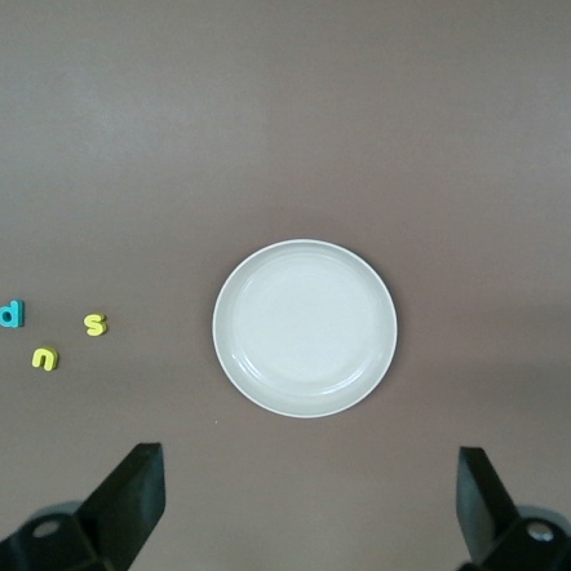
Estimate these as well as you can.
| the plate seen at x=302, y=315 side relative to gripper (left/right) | left |
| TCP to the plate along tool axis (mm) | 389 |
